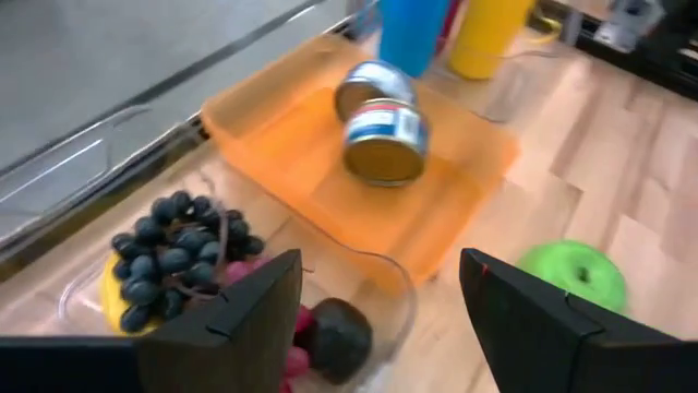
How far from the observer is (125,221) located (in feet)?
1.06

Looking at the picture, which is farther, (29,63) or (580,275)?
(29,63)

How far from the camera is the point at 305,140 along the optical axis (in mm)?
397

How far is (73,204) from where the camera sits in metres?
0.31

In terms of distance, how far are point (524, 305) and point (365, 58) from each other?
0.35 m

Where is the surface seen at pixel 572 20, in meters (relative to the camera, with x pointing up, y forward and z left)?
(0.204, 0.398, -0.251)

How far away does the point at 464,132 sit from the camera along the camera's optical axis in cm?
36.3

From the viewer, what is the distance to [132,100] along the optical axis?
1539 mm

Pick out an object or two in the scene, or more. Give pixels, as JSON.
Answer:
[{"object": "clear bin", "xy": [375, 286]}]

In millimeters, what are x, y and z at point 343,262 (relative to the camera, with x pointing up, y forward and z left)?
(-58, 323, 8)

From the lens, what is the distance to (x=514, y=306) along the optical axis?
0.08 m

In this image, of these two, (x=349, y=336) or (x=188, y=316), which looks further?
(x=349, y=336)

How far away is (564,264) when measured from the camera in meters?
0.26

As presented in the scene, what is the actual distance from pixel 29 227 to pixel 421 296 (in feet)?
1.11

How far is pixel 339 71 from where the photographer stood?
427mm

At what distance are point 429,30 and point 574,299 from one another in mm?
405

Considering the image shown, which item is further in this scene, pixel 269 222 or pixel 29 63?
pixel 29 63

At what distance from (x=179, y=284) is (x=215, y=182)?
13.7 cm
